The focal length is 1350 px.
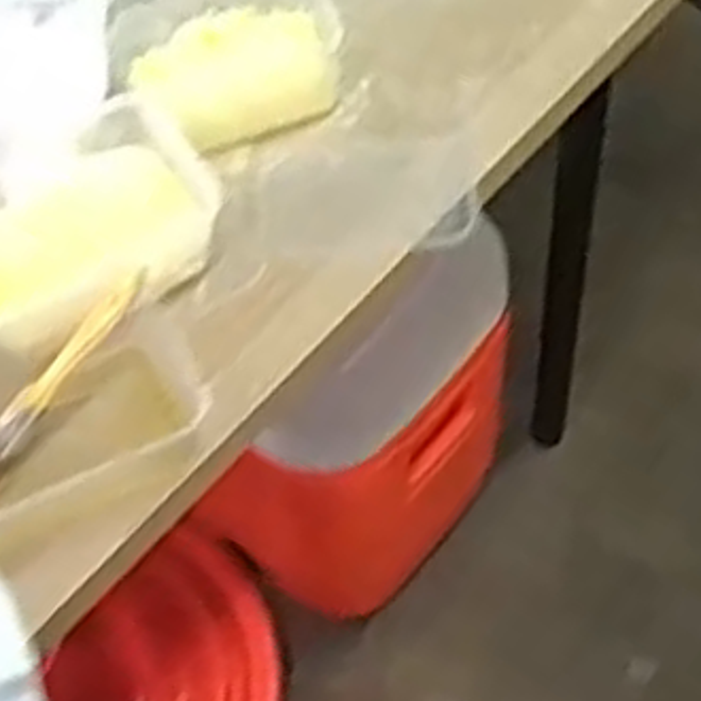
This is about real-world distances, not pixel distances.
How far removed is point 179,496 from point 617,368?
100.8cm

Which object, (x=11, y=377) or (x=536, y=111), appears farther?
(x=536, y=111)

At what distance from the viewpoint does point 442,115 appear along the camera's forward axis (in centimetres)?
98.2

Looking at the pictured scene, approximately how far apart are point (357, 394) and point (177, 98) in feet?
1.186

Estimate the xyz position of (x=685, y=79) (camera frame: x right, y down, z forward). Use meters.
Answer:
(0.497, -0.401, 2.008)

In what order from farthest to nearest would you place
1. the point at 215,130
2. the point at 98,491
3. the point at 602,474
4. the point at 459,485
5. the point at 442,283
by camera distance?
1. the point at 602,474
2. the point at 459,485
3. the point at 442,283
4. the point at 215,130
5. the point at 98,491

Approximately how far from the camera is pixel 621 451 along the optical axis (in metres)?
1.663

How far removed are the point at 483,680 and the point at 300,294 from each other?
0.772 meters

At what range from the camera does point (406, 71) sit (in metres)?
0.994

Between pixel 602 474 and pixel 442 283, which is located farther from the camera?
pixel 602 474

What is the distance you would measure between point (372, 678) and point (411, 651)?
0.057 meters

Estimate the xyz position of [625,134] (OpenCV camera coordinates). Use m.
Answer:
(0.402, -0.313, 1.971)

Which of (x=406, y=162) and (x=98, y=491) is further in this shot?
(x=406, y=162)

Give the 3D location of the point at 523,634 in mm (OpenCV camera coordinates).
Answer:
(202, 331, 1549)

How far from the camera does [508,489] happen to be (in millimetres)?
1619

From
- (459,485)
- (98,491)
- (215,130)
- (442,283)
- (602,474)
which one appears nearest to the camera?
(98,491)

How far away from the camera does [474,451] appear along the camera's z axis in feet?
4.761

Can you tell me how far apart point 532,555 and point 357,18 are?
78.1cm

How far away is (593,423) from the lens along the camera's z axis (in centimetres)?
166.8

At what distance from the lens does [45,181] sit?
87.0cm

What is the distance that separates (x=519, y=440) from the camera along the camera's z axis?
5.350 feet

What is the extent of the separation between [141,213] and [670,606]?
97.7cm

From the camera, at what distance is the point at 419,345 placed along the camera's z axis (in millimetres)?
1227
